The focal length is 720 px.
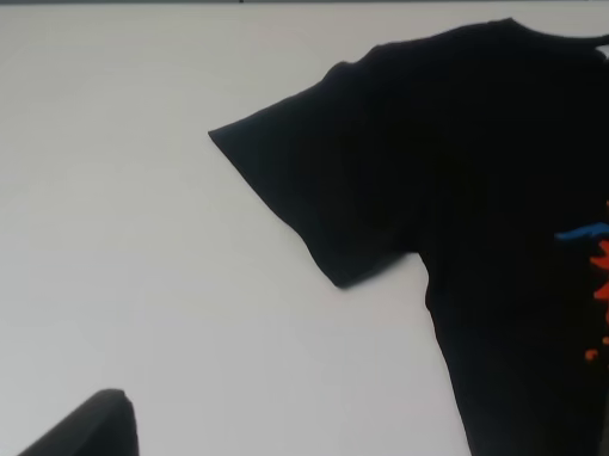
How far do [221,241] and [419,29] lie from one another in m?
0.301

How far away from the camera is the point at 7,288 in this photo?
0.472 meters

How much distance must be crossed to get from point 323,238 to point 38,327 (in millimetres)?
188

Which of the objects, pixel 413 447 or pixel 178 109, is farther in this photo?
pixel 178 109

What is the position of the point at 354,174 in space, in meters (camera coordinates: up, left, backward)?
(0.040, -0.037, -0.538)

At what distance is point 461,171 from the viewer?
1.762ft

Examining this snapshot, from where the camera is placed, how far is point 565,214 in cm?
50.3

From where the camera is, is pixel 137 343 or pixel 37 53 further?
pixel 37 53

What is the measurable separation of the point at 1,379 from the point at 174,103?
259 mm

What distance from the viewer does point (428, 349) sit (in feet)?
1.442

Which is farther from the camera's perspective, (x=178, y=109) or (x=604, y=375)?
(x=178, y=109)

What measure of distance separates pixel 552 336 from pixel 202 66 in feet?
1.195

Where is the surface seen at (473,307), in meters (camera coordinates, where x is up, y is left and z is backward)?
(-0.050, -0.106, -0.454)

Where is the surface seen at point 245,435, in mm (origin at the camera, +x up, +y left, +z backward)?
(-114, 33, -404)

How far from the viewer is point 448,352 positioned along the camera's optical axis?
43.5 centimetres

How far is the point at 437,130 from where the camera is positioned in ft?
1.866

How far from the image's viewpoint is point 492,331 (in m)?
0.443

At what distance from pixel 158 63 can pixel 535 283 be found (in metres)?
0.364

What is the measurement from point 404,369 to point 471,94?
26.8 cm

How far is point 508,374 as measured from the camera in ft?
1.387

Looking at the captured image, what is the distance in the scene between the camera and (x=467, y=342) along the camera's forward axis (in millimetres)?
439
